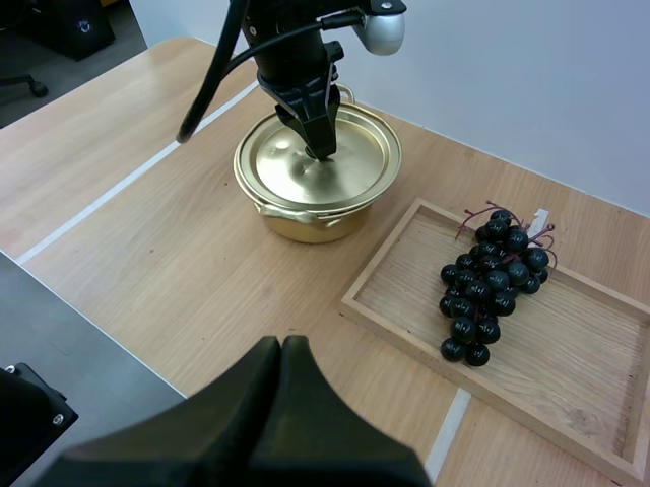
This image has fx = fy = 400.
From the lens, the point at [534, 280] is about 36.5 cm away.
The actual distance between the point at [532, 388] and the point at [503, 427] is close to 4.4 cm.
The point at [532, 388] appears at a camera distance of 33.6 cm.
The range from the camera to the point at [172, 350] is 35.9 cm.
The picture puts the point at [88, 373] at a depth of 109.7 cm.
The distance from the camera to the point at [503, 427] comes out to 32.5 cm.
The 3D distance between the point at [94, 73] and the point at [603, 238] comes to 225.9 cm.
